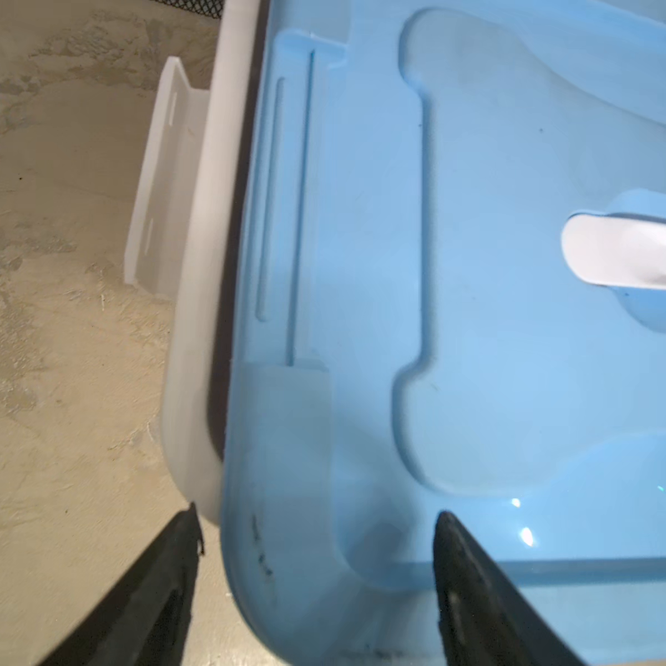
Operator: If this photo were rotated 90 degrees counterclockwise, would the white handle end up nearer the bottom or top?
Robot: Top.
Operator: In the camera image, which side of the white handle, right or left, is the one nearer the gripper?
Robot: Left.
Operator: On which side should I place a label so it sits over the blue lid, left or right?
Robot: Right.
